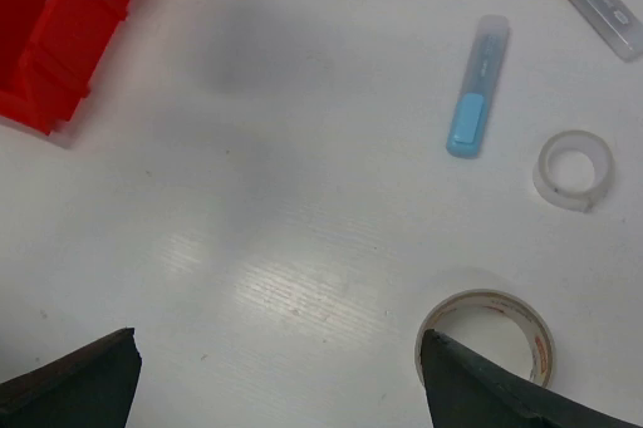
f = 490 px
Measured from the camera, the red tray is 41 cm away.
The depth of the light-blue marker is 37 cm.
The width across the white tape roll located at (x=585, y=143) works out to 5 cm.
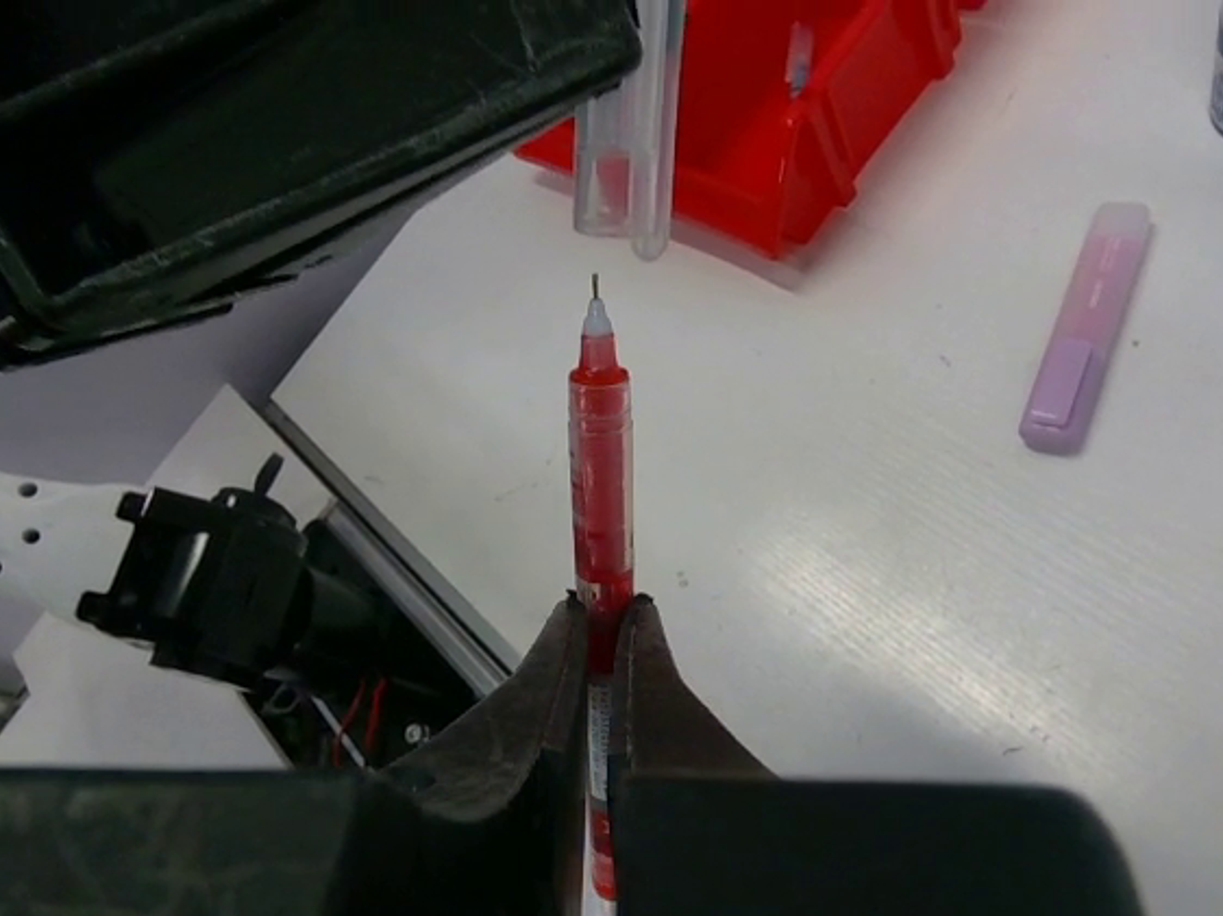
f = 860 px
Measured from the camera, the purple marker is 35 cm away.
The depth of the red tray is 41 cm.
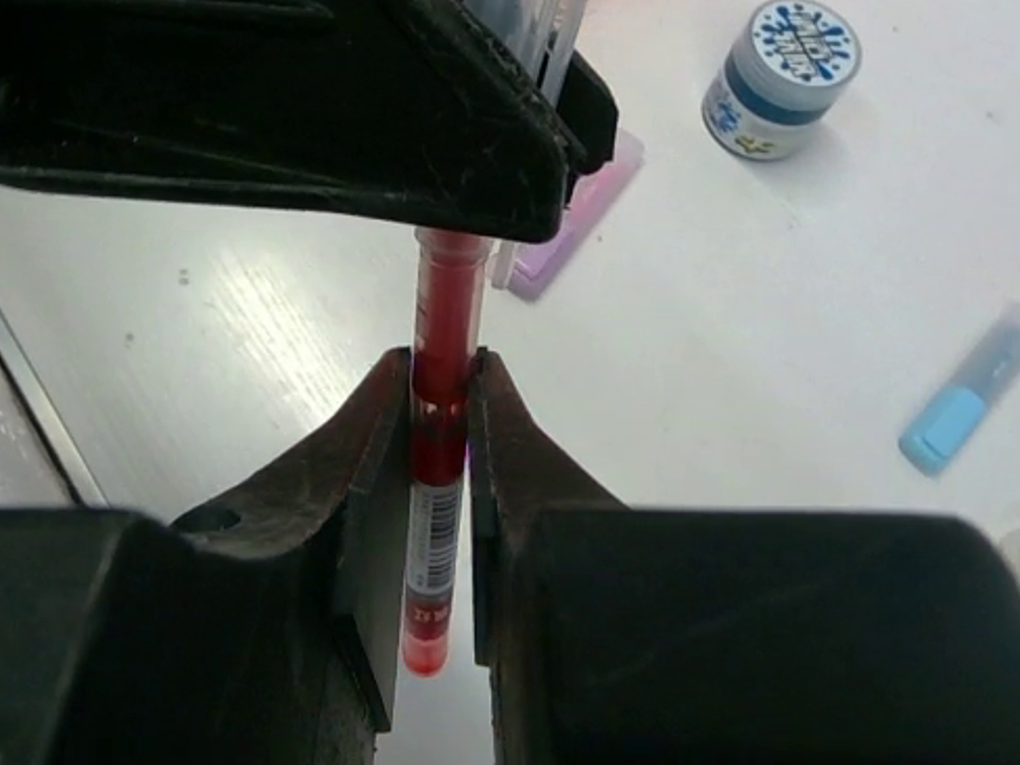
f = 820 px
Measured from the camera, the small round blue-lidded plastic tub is 43 cm away.
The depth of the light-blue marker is 41 cm.
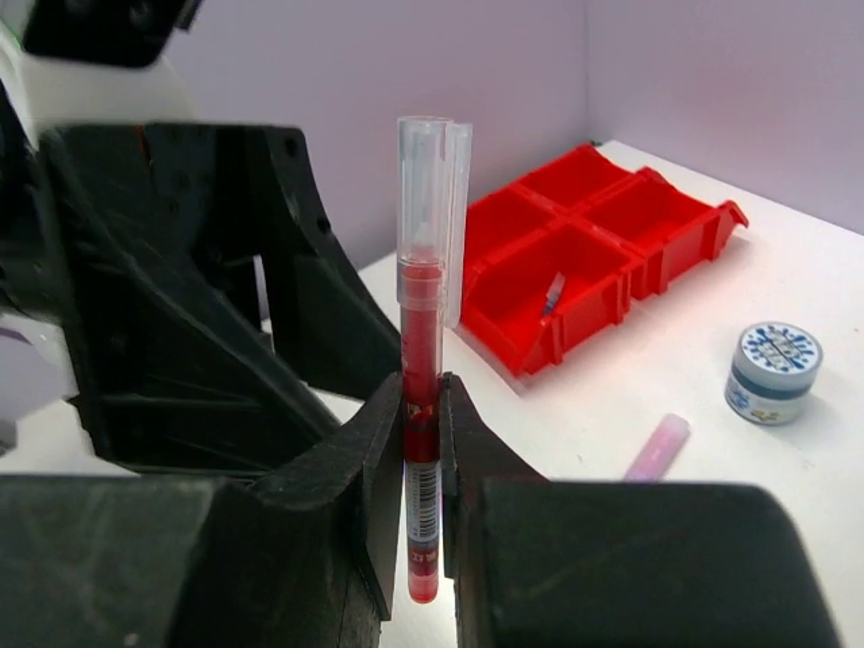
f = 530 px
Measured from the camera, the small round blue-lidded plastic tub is 44 cm away.
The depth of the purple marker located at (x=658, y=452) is 47 cm.
